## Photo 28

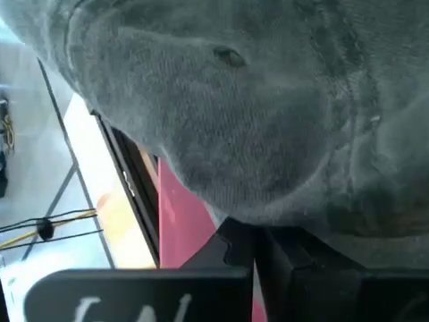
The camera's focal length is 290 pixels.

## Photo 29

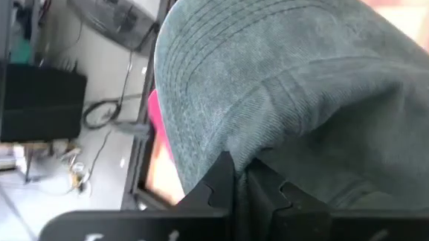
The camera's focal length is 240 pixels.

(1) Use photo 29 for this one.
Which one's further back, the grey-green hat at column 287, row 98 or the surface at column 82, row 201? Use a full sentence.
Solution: When the grey-green hat at column 287, row 98 and the surface at column 82, row 201 are compared by camera distance, the farther is the surface at column 82, row 201.
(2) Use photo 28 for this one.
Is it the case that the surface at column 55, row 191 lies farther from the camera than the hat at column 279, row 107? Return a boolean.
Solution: True
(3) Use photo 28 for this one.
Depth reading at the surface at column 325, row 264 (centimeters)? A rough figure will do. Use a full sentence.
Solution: The surface at column 325, row 264 sits 6 cm from the camera.
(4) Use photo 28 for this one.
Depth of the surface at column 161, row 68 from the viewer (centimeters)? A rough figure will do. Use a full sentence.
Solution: From where the picture was taken, the surface at column 161, row 68 is about 9 cm away.
